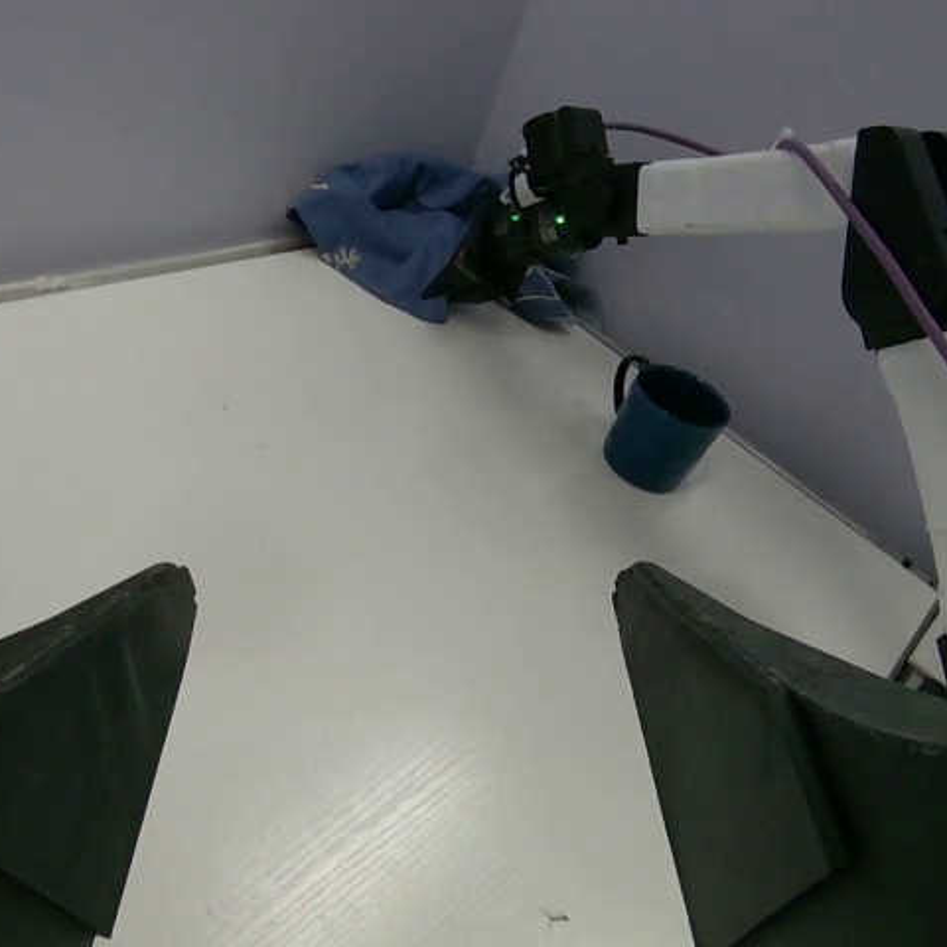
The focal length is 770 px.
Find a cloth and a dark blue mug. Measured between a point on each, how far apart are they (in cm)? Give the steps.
Cloth: at (391, 218), depth ~ 85.9 cm
Dark blue mug: at (654, 448), depth ~ 68.0 cm
Difference across the image ~ 35.9 cm
Depth difference = 85.9 - 68.0 = 17.9 cm
Distance = sqrt(difference across the image**2 + depth difference**2) = sqrt(35.9**2 + 17.9**2) = 40.1 cm
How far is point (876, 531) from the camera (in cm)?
80.1
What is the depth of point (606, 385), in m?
0.82
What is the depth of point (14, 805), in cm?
8.6
